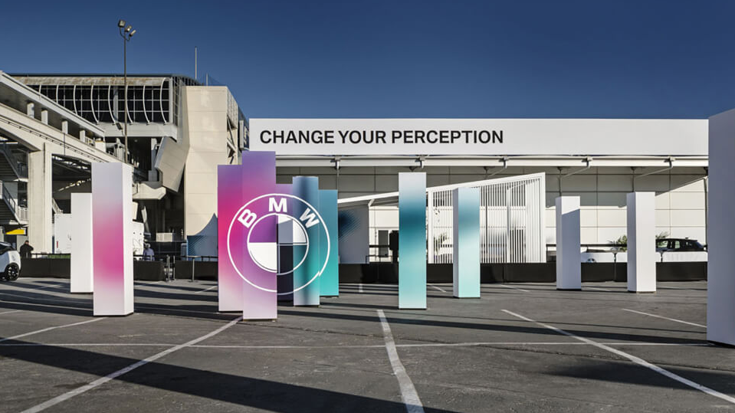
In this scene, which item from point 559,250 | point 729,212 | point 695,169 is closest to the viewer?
point 729,212

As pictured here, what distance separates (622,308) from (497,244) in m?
10.4

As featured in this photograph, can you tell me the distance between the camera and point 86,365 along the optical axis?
771 centimetres

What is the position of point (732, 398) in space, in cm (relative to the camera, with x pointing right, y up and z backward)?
(378, -198, -620)

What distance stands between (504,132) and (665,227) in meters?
10.5

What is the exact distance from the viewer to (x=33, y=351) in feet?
28.5

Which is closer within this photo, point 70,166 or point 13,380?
point 13,380

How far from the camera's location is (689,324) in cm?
1191

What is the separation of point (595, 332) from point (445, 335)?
2.76 m

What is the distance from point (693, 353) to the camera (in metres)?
8.75

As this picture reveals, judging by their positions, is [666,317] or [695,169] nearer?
[666,317]

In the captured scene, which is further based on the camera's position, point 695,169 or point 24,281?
point 695,169

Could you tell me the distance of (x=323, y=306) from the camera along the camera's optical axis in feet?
50.1

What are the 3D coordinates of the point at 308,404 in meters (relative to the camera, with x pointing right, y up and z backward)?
(-0.58, -1.94, -5.81)

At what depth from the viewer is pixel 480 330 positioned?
10861 millimetres

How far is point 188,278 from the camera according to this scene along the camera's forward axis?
2607cm

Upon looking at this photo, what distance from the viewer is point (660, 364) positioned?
26.0ft

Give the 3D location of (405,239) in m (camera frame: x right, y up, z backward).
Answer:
(0.94, -0.82, -14.88)

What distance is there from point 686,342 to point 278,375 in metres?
6.76

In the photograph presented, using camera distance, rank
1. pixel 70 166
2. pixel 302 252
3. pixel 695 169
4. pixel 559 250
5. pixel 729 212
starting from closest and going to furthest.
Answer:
pixel 729 212 < pixel 302 252 < pixel 559 250 < pixel 695 169 < pixel 70 166

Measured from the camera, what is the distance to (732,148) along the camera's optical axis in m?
9.34

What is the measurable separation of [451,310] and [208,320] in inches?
219

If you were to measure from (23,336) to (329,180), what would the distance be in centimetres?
2150
